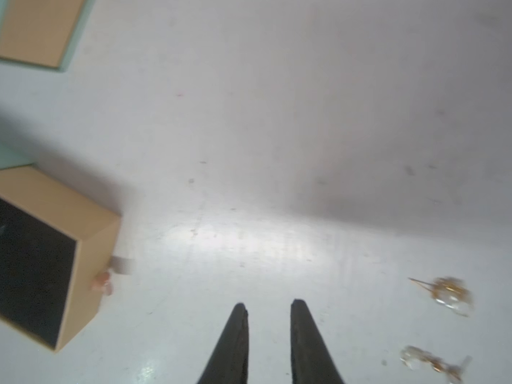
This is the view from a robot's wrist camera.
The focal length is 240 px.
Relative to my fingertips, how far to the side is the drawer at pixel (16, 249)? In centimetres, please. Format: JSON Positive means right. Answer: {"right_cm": -15.0}
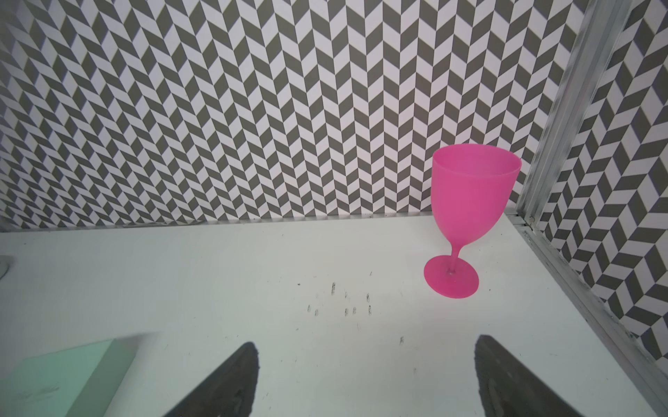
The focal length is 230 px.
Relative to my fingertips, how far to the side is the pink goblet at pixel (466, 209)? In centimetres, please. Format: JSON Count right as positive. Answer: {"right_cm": 12.1}
